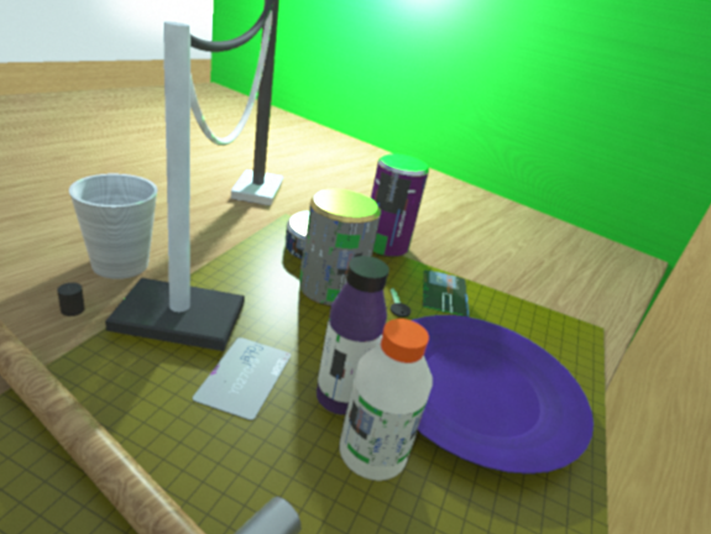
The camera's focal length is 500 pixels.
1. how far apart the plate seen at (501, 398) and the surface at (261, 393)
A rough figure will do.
The plate seen at (501, 398) and the surface at (261, 393) are 9 inches apart.
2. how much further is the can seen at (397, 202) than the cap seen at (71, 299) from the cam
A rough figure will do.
Taking the cap seen at (71, 299) as the reference, the can seen at (397, 202) is farther away by 6 inches.
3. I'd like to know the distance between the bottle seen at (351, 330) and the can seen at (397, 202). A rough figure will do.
The 3D distance between the bottle seen at (351, 330) and the can seen at (397, 202) comes to 11 inches.
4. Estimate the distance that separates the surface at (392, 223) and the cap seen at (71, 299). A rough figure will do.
The actual distance between the surface at (392, 223) and the cap seen at (71, 299) is close to 14 inches.
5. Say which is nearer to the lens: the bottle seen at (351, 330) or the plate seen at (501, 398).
The bottle seen at (351, 330) and the plate seen at (501, 398) differ in depth, and the closer of them is the bottle.
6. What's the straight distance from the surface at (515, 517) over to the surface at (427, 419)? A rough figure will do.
As the crow flies, the surface at (515, 517) to the surface at (427, 419) is 4 inches.
